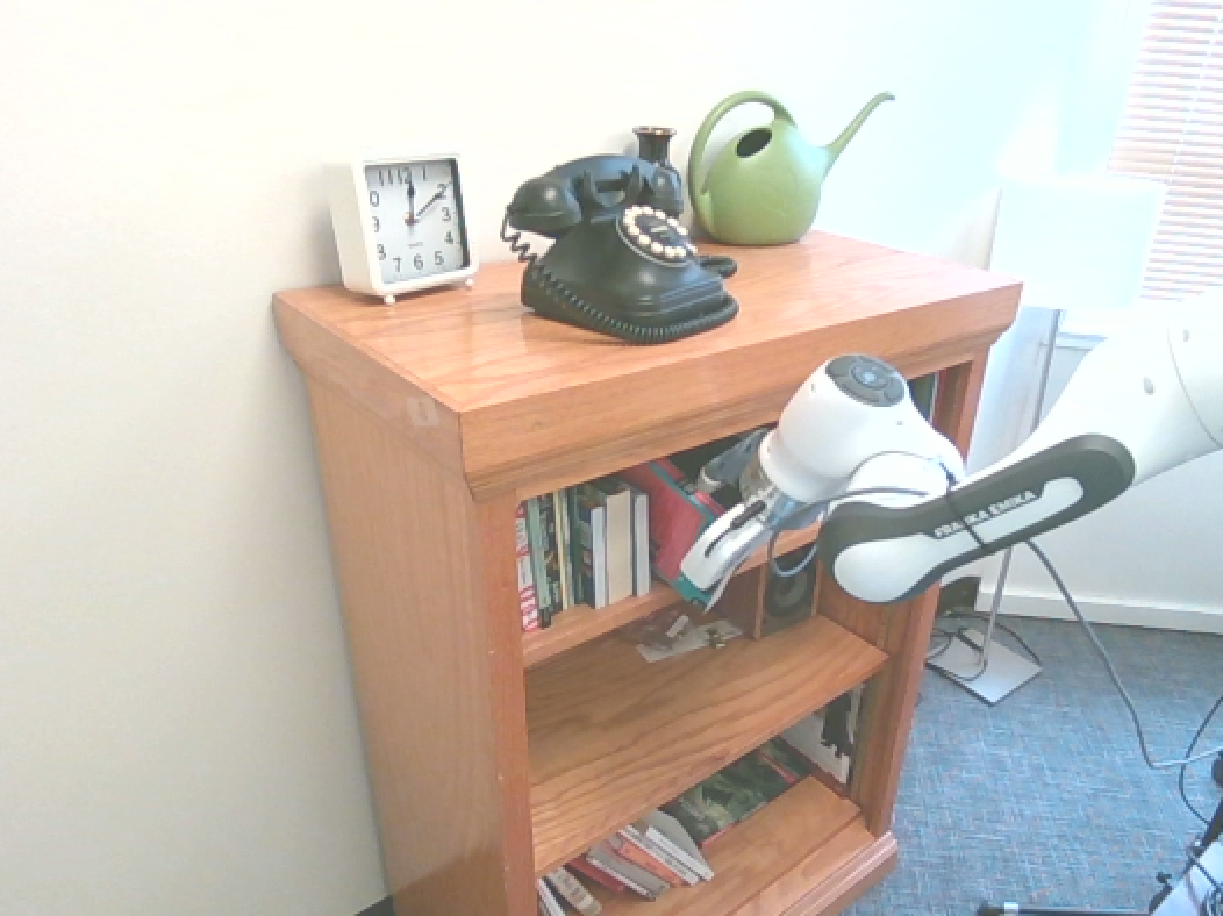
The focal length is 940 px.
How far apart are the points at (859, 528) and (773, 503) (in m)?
0.138
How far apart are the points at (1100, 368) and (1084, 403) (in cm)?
3.0
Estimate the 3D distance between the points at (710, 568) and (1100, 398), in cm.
37.9
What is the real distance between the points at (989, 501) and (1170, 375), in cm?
14.7
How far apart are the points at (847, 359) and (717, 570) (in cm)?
23.2
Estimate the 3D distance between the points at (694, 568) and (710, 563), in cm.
2.3
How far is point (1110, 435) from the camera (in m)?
0.660
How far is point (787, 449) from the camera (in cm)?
84.6
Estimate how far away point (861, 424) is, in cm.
79.1
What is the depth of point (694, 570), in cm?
91.3
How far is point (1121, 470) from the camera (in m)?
0.661
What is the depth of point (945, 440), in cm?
83.7
